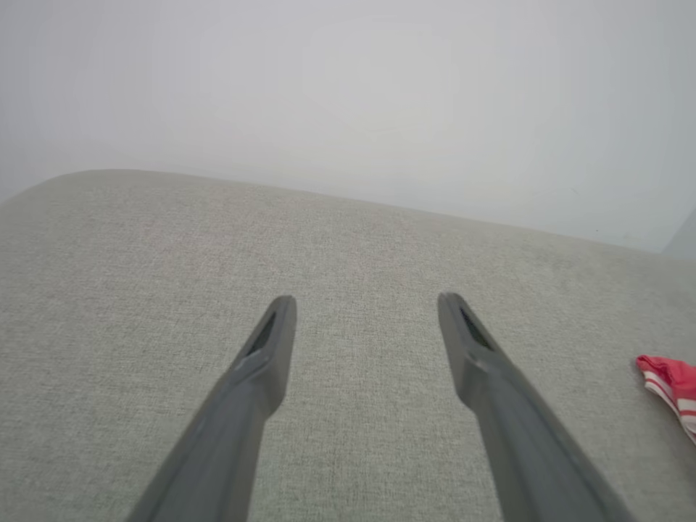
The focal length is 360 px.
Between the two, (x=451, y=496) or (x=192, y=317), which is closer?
(x=451, y=496)

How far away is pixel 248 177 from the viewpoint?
61.5 centimetres

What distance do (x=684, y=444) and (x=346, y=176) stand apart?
527 mm

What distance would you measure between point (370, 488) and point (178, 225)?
27.3cm

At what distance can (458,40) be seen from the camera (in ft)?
1.61

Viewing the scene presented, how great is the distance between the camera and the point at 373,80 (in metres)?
0.52

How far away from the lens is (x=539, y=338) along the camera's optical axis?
26.9 centimetres

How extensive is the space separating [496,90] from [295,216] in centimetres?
38.5

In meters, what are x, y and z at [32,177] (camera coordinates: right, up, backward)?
(-0.538, 0.142, -0.622)

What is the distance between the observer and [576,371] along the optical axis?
0.810 ft

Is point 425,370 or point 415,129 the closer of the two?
point 425,370

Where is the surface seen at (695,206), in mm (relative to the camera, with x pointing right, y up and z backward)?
(684, 105, -647)

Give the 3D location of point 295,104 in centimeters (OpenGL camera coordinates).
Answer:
(-8.0, 24.1, -54.7)

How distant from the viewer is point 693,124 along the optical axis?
0.55m

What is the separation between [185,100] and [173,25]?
0.325 feet

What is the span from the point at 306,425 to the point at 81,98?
0.61 metres

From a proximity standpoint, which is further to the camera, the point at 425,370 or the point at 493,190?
the point at 493,190

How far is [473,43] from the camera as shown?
1.614 ft

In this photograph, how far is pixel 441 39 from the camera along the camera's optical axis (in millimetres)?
490

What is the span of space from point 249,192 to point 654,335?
434mm

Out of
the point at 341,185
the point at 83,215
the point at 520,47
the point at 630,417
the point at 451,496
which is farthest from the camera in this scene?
the point at 341,185

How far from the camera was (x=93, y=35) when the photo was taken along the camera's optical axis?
495 millimetres

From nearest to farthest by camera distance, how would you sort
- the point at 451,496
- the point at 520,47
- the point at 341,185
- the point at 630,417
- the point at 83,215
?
the point at 451,496
the point at 630,417
the point at 83,215
the point at 520,47
the point at 341,185
